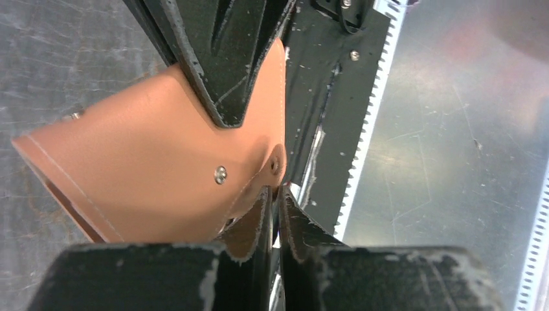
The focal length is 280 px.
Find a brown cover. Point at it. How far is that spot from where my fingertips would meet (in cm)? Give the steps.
Where the fingertips would meet: pixel (275, 191), depth ≈ 14.9 cm
Brown cover: pixel (124, 162), depth ≈ 9.4 cm
Forward = object depth - fingertip depth = 9.4 - 14.9 = -5.5 cm
Right of the fingertips ≈ -5.0 cm
Down from the fingertips ≈ -1.7 cm
Straight-line distance = sqrt(forward^2 + right^2 + down^2) = sqrt((-5.5)^2 + (-5.0)^2 + (-1.7)^2) = 7.6 cm
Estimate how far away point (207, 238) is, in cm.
13.0
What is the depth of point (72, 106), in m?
0.226
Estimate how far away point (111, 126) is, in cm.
8.7
